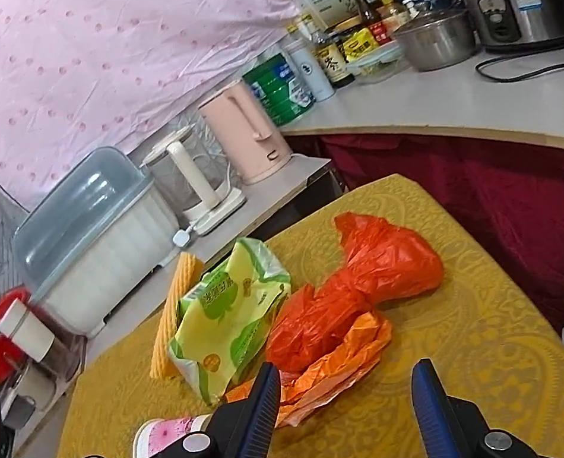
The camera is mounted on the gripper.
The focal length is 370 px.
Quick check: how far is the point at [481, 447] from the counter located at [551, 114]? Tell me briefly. 44.1cm or so.
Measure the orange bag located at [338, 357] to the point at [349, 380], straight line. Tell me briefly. Roughly 1.9cm in a straight line.
